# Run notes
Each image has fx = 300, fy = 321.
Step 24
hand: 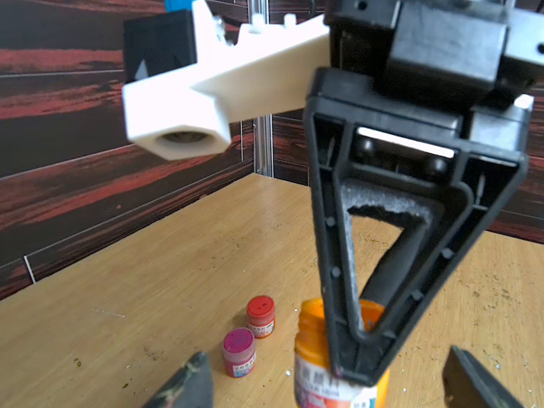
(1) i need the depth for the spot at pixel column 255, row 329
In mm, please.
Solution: 369
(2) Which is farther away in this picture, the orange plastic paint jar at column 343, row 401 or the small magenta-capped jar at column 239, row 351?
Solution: small magenta-capped jar
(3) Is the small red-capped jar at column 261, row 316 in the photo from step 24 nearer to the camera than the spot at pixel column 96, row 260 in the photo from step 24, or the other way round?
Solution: small red-capped jar at column 261, row 316 in the photo from step 24
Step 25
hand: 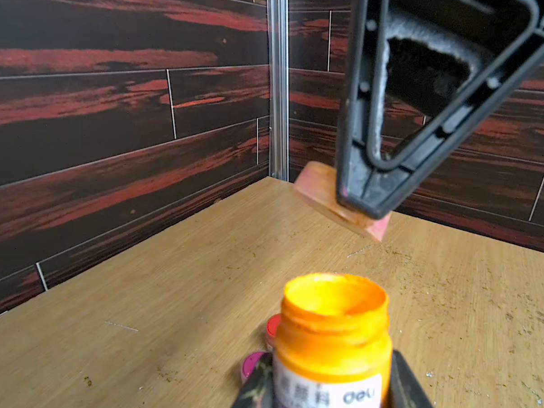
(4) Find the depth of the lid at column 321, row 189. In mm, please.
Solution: 92
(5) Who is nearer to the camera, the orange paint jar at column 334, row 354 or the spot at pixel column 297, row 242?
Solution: orange paint jar at column 334, row 354
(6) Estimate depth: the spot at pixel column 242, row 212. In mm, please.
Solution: 643
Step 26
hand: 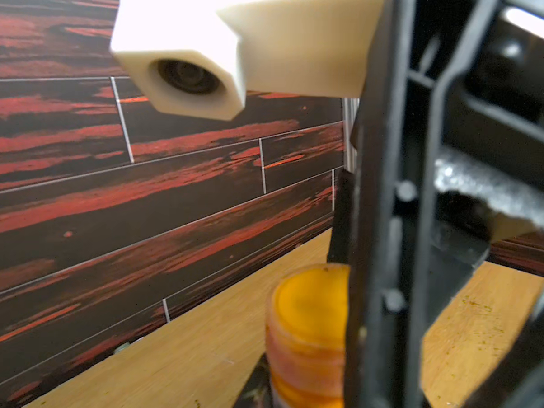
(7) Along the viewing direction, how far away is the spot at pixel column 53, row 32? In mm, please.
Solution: 392
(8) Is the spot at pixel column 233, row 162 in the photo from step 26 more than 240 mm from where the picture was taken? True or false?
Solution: true
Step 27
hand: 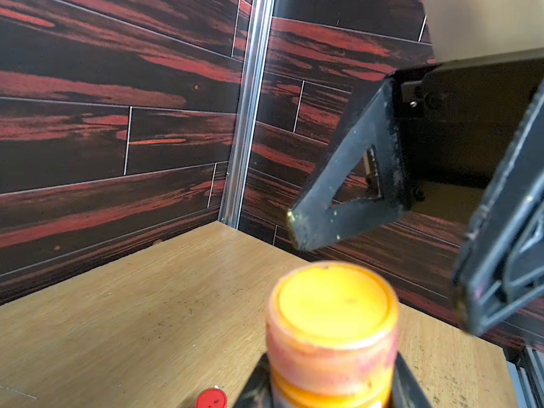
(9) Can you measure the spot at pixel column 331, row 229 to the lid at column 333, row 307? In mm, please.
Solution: 52
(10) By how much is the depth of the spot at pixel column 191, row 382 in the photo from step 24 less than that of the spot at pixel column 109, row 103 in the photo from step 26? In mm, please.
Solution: 355
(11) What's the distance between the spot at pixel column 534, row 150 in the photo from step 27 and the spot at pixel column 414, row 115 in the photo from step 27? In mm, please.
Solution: 60
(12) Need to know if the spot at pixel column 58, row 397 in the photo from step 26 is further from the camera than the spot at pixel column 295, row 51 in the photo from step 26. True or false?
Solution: true
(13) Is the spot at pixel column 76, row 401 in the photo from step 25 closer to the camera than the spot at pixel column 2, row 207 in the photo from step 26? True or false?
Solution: true
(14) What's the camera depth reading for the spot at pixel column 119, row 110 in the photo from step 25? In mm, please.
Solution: 483
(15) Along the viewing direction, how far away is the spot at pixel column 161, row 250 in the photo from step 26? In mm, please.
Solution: 531
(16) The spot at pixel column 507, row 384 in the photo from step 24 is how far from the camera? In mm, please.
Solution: 293
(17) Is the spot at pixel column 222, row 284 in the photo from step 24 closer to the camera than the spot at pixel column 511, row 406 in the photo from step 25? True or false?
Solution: false
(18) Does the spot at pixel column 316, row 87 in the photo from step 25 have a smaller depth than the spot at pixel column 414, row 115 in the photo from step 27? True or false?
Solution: false
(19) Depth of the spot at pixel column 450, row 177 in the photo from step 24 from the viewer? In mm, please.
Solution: 79
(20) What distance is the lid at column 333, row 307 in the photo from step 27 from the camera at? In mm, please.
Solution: 69
